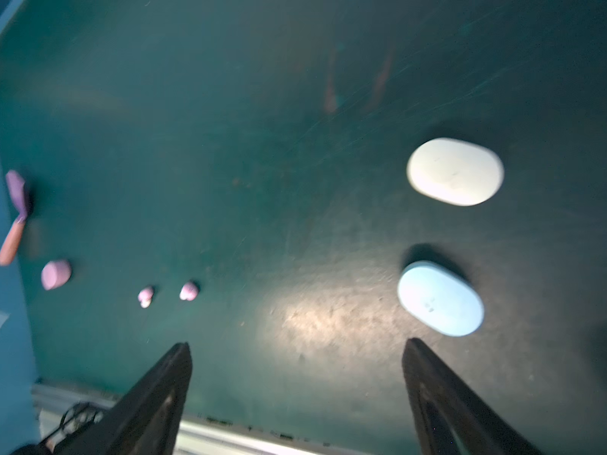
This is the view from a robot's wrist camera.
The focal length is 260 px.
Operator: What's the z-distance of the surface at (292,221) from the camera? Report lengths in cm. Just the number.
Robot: 27.3
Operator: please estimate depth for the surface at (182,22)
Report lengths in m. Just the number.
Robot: 0.295
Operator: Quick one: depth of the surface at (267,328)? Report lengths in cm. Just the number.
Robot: 30.6
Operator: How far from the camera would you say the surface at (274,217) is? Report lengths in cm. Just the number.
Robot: 28.2
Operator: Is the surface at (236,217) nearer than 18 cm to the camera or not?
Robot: No.
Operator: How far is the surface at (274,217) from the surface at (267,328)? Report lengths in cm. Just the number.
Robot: 12.4
